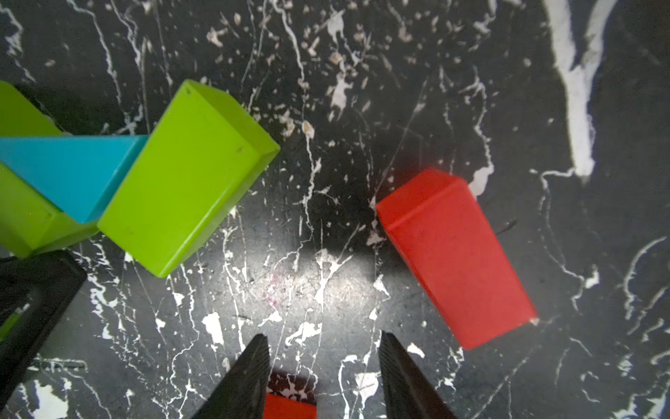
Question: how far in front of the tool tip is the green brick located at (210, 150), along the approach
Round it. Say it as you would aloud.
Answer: One centimetre.

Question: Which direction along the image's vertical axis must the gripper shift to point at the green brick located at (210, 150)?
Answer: Up.

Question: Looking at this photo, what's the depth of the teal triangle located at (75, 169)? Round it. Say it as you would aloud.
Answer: Eight centimetres.

